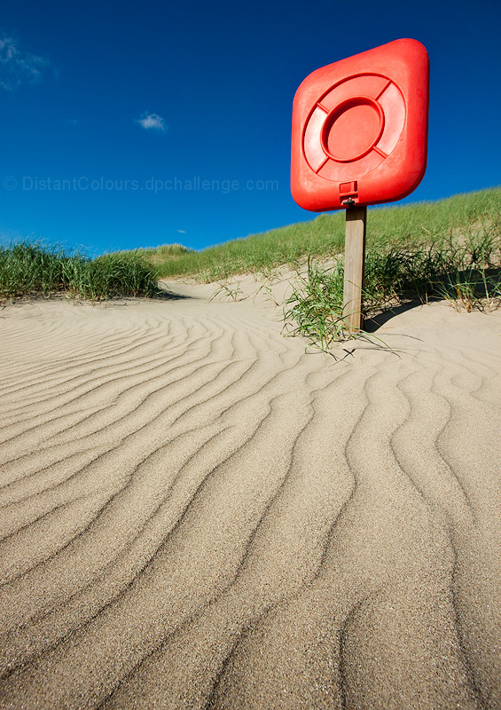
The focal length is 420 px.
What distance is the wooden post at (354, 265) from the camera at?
~2.41 meters.

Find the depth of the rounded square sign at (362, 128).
~2.19 meters.

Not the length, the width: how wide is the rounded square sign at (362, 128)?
~0.76 meters.

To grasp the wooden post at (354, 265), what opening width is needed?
~0.11 meters.

